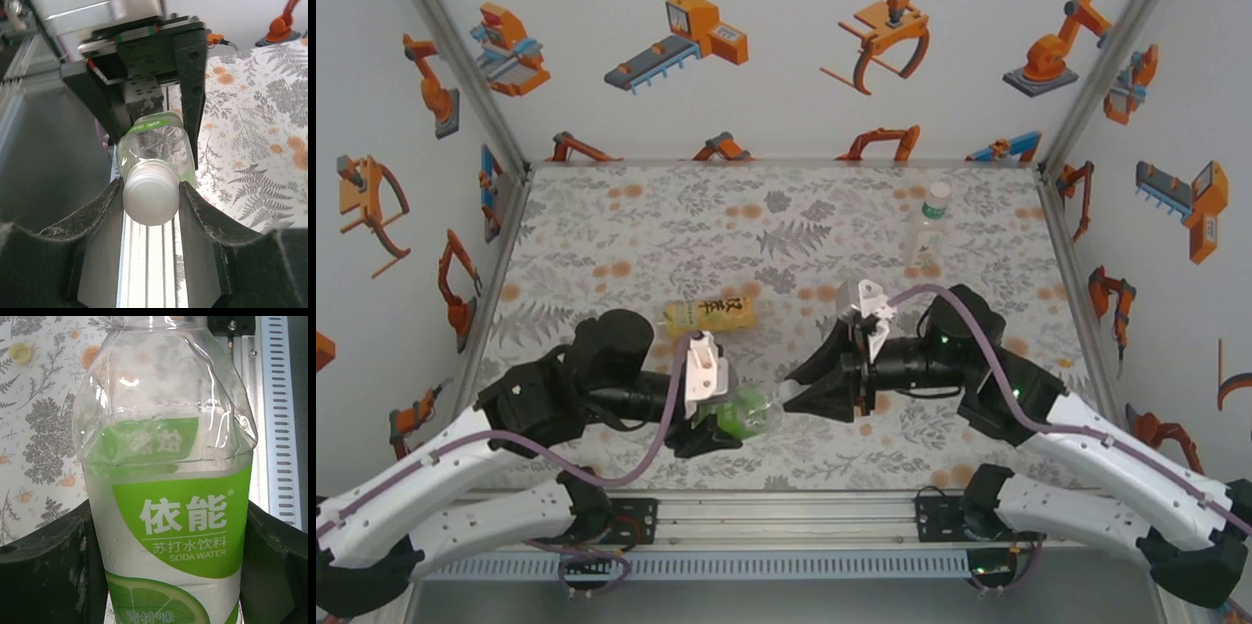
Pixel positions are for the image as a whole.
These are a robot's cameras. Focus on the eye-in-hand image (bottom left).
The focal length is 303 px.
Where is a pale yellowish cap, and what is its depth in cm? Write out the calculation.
Location: (20, 351)
Edges: (13, 360), (27, 344)
Apparent size = sqrt((27 - 13)**2 + (360 - 344)**2) = 21 px
Physical size ~ 3.0 cm
Distance = focal length * physical size / apparent size = 303 * 3.0 / 21 = 43.3 cm
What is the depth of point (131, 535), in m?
0.092
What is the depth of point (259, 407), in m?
0.415
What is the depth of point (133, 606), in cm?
10.4
